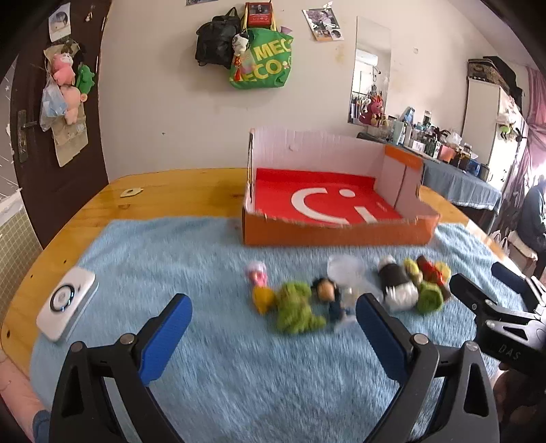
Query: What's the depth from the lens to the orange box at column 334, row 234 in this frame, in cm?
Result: 23.7
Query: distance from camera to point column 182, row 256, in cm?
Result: 22.0
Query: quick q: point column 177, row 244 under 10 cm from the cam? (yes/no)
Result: no
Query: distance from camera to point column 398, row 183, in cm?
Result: 35.2
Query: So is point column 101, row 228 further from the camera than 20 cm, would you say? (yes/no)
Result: yes
